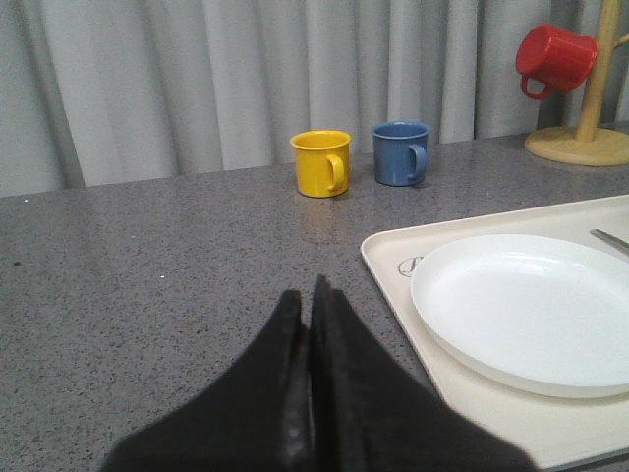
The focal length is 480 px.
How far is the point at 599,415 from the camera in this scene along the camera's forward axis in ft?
0.95

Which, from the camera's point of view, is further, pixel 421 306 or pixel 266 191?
pixel 266 191

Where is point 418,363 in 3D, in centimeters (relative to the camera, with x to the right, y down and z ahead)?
(7.2, 10.4, 33.9)

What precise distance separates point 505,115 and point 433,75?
0.463ft

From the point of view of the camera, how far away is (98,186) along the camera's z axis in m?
0.70

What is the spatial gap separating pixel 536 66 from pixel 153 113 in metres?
0.52

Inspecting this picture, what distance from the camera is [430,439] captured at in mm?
61

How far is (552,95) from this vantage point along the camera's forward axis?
799 millimetres

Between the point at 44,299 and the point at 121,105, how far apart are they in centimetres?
32.1

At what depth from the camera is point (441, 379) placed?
1.061ft

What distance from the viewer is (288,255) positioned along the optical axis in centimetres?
48.9

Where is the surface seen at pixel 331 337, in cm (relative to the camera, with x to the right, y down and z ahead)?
(0.3, 2.4, 9.3)

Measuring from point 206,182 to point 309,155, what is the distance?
182 millimetres

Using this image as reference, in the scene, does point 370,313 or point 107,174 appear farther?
point 107,174

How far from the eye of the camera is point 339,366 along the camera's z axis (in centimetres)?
8.2

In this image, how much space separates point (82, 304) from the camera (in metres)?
0.43

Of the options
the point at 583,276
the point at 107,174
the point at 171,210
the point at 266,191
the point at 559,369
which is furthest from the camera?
the point at 107,174

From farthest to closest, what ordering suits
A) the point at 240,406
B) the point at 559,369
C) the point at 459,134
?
the point at 459,134 → the point at 559,369 → the point at 240,406

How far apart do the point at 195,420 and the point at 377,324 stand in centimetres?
32.8

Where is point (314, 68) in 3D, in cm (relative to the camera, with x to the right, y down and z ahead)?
(-0.2, -21.1, 69.9)

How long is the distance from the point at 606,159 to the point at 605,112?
8.84 inches

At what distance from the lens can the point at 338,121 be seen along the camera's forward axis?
740mm
